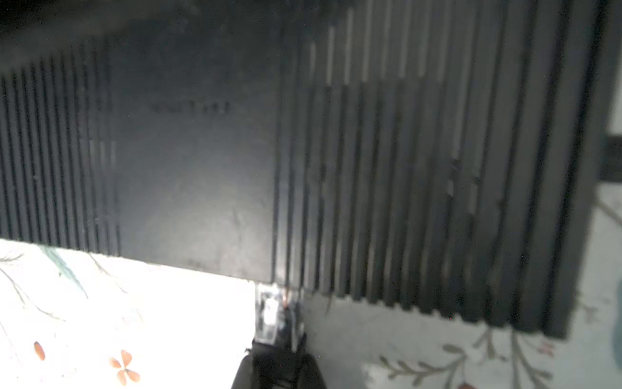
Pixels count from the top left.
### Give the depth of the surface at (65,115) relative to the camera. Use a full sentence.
By my estimate, the surface at (65,115) is 0.070 m from the camera.

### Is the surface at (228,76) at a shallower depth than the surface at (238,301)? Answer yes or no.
Yes

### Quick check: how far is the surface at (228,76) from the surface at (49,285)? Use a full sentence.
distance from the surface at (228,76) to the surface at (49,285) is roughly 0.113 m

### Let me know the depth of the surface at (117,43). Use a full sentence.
The camera is separated from the surface at (117,43) by 0.065 m.

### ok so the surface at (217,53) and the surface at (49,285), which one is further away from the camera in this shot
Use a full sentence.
In this photo, of the surface at (217,53) and the surface at (49,285), the more distant one is the surface at (49,285).

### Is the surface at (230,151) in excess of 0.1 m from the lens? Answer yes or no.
No

